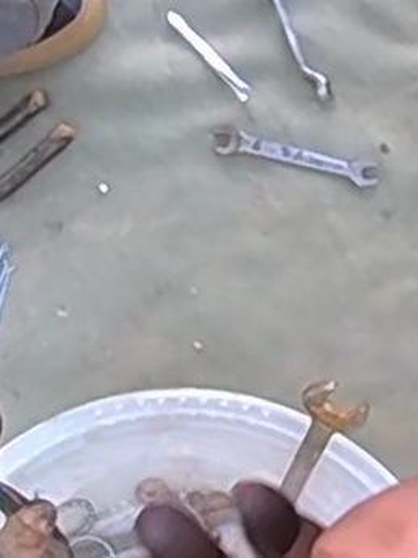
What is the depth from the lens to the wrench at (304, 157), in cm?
71.5
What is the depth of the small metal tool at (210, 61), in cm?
72.9
